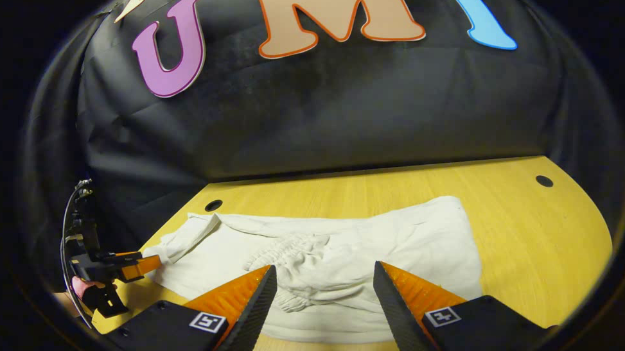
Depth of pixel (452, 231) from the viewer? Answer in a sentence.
The depth of pixel (452, 231) is 0.209 m.

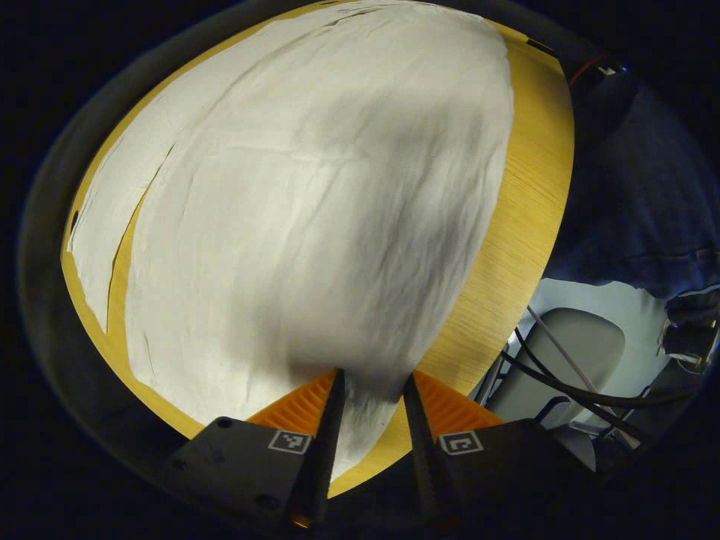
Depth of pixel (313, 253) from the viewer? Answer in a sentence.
The depth of pixel (313, 253) is 0.119 m.

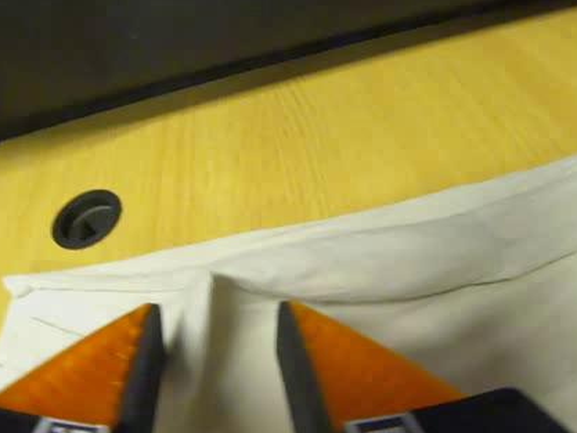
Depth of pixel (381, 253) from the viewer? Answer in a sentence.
The depth of pixel (381, 253) is 0.157 m.

